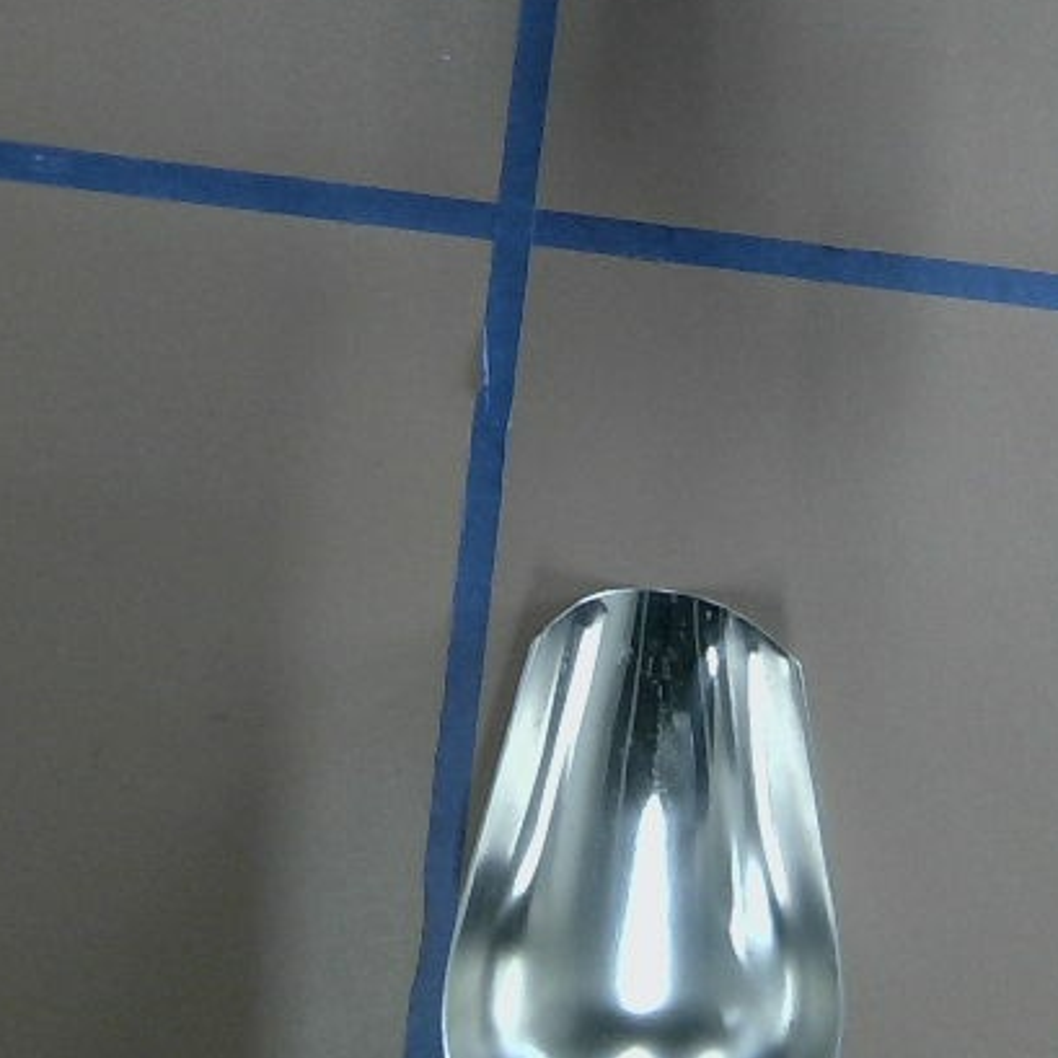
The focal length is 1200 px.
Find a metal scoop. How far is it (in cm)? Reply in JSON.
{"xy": [635, 893], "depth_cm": 30.9}
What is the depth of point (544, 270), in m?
0.325
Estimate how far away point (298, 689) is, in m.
0.320
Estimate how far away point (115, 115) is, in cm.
31.3
